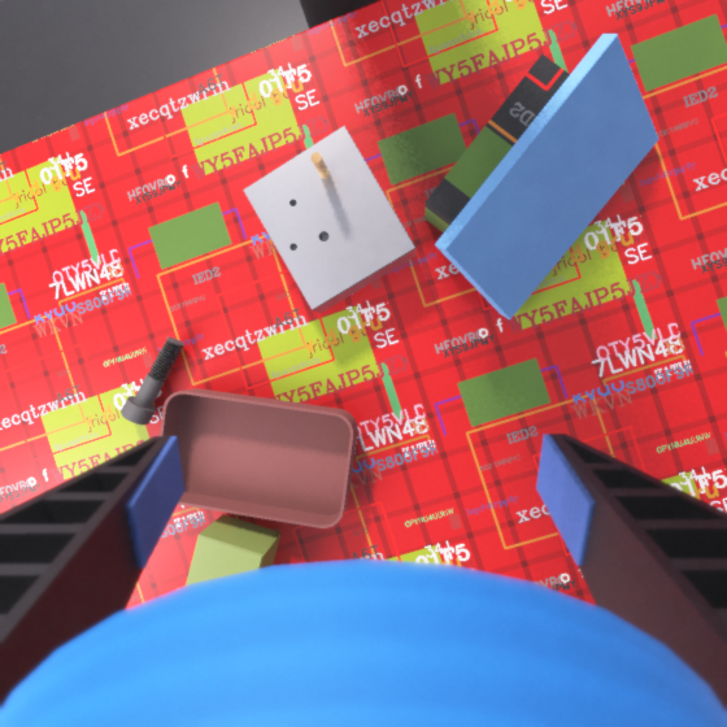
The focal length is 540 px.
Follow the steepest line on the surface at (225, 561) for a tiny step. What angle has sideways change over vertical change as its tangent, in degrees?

90

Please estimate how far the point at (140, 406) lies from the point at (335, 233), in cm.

16.1

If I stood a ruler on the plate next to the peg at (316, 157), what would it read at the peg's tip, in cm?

2.6

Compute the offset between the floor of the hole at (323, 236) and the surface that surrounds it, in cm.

0.9

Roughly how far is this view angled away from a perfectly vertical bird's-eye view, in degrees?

6

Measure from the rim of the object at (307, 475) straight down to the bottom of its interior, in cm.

2.0

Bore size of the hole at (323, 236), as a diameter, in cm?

0.6

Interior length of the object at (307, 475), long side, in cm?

11.4

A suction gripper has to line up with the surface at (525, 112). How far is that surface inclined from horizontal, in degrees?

0

